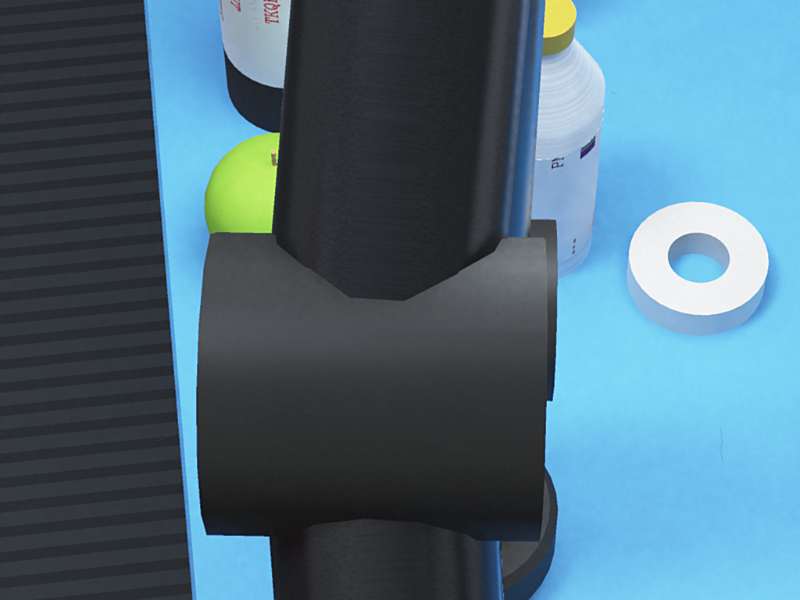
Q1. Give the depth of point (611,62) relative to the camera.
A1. 1.41 meters.

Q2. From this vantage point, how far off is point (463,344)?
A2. 0.61 meters.

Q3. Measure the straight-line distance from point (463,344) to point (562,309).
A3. 0.71 meters.

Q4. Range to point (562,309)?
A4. 1.31 meters.

